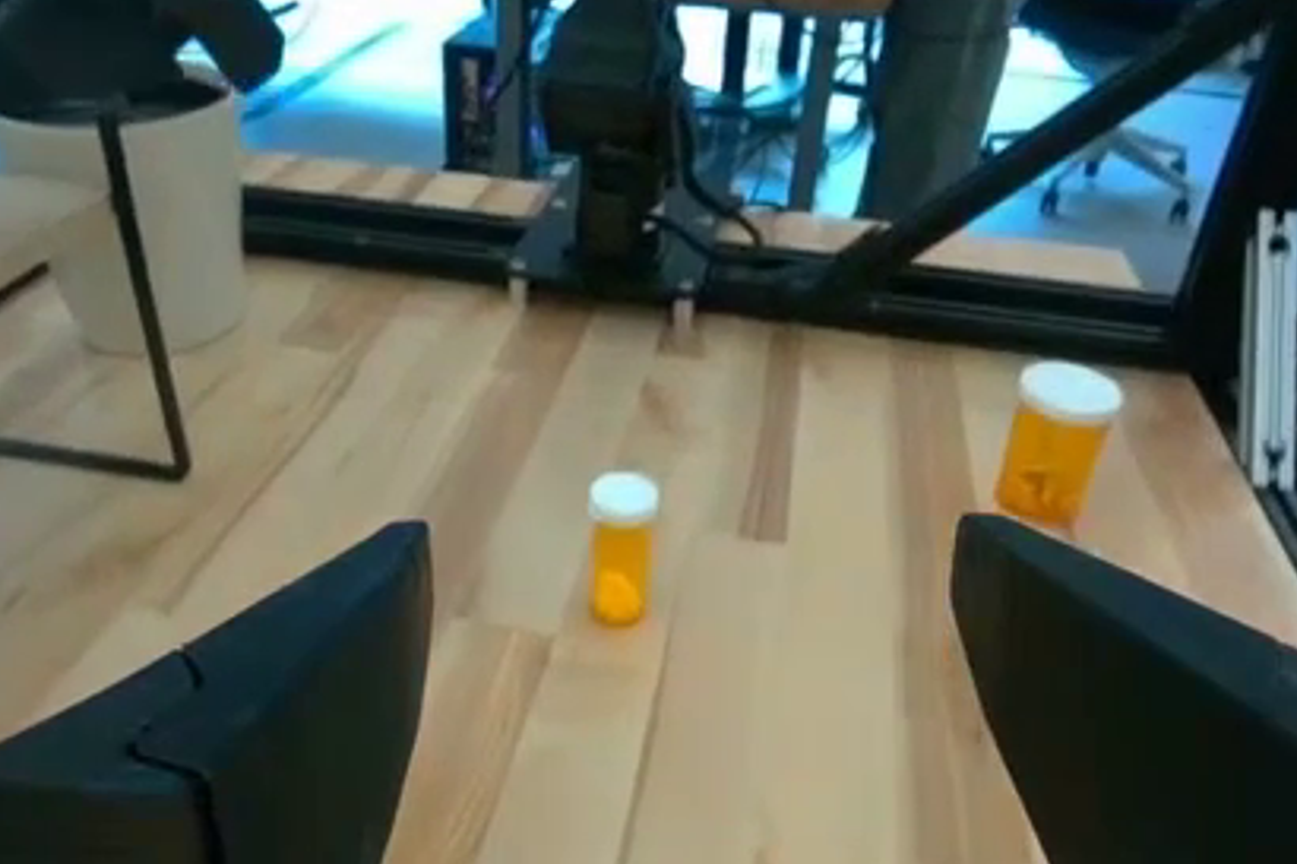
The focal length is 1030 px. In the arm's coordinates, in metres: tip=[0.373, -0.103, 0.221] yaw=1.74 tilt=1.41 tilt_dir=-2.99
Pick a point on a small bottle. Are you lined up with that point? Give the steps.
Small bottle: pixel (621, 492)
Spot straight below the gripper: below the picture
Gap right in the picture ≈ 0.012 m
Gap up in the picture ≈ 0.240 m
Picture right, in the arm's axes = (cos(yaw), sin(yaw)) = (cos(1.74), sin(1.74)) = (-0.168, 0.986)
Picture up, in the arm's axes = (-sin(yaw), cos(yaw)) = (-0.986, -0.168)
Move = gap right × picture right + gap up × picture up = 0.012 × (-0.168, 0.986) + 0.240 × (-0.986, -0.168) = (-0.239, -0.028) m
Target = tip + move = (0.373, -0.103) + (-0.239, -0.028) = (0.134, -0.131) m
Distance to move = √((-0.239)² + (-0.028)²) = 0.241 m
Lined up (within 0.02 m)? 0.241 ≥ 0.02, so no
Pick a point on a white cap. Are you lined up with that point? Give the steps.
White cap: pixel (1064, 390)
Spot straight below the gripper: below the picture
Gap right in the picture ≈ 0.215 m
Gap up in the picture ≈ 0.318 m
Picture right, in the arm's axes = (cos(yaw), sin(yaw)) = (cos(1.74), sin(1.74)) = (-0.168, 0.986)
Picture up, in the arm's axes = (-sin(yaw), cos(yaw)) = (-0.986, -0.168)
Move = gap right × picture right + gap up × picture up = 0.215 × (-0.168, 0.986) + 0.318 × (-0.986, -0.168) = (-0.350, 0.159) m
Target = tip + move = (0.373, -0.103) + (-0.350, 0.159) = (0.023, 0.056) m
Distance to move = √((-0.350)² + 0.159²) = 0.384 m
Lined up (within 0.02 m)? 0.384 ≥ 0.02, so no
